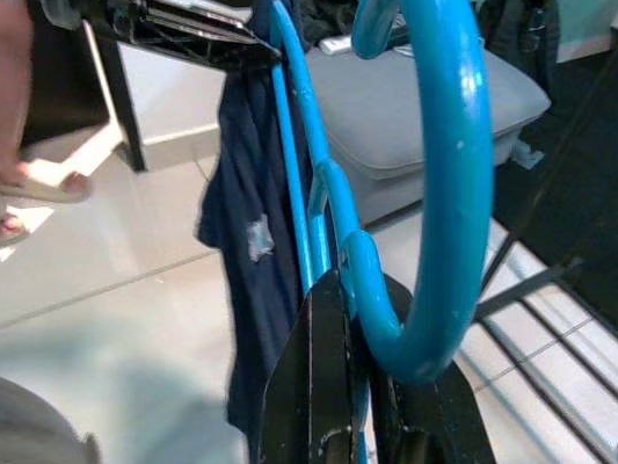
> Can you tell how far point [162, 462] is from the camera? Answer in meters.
0.825 meters
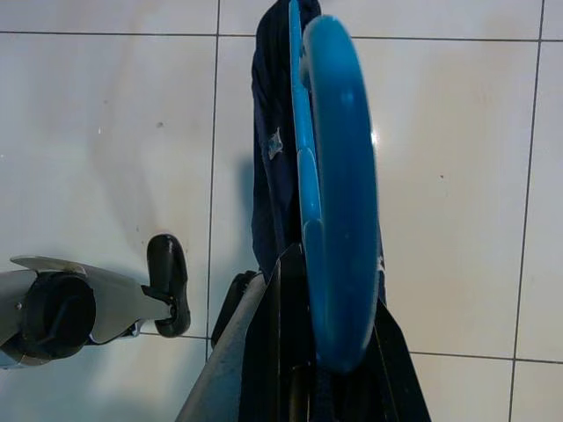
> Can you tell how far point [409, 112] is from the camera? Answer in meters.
0.638 meters
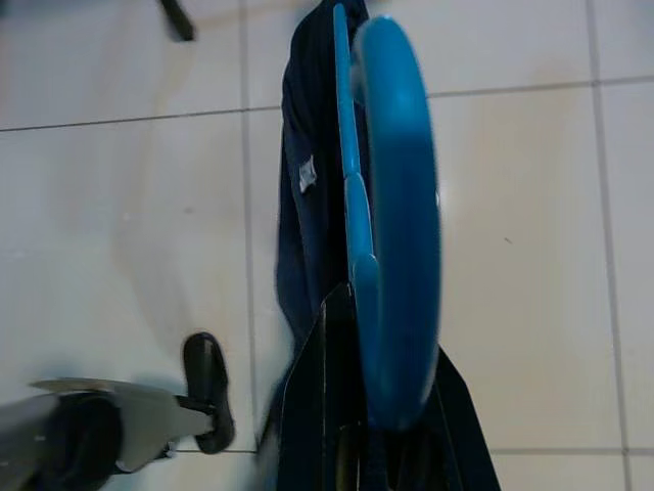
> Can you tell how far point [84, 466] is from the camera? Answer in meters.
0.352 meters
